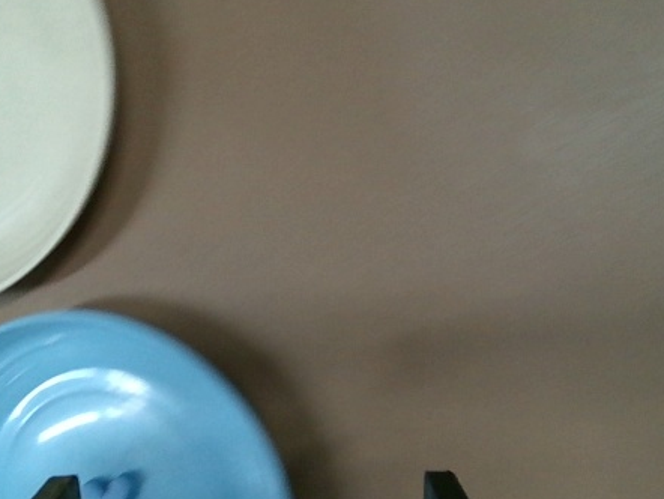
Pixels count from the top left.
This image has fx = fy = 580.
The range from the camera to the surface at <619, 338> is 9 inches.
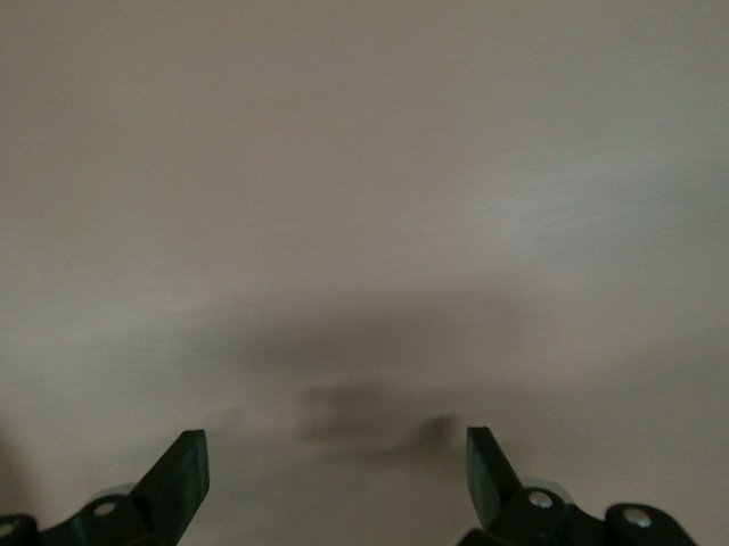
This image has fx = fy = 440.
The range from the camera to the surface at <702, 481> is 6 inches.
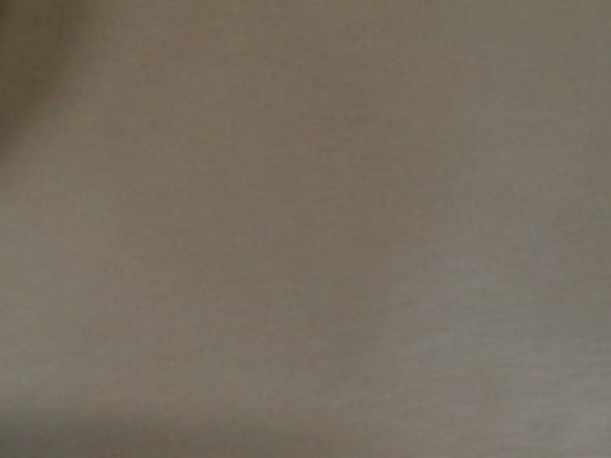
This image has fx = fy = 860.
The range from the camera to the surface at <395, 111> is 9 inches.
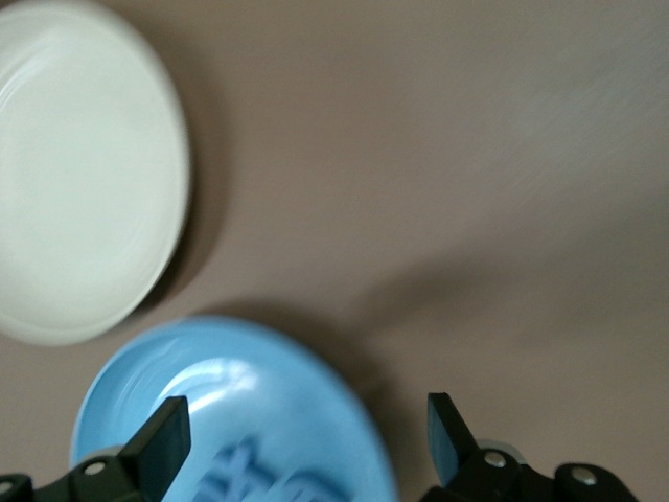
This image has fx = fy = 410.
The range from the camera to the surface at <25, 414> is 12 inches.
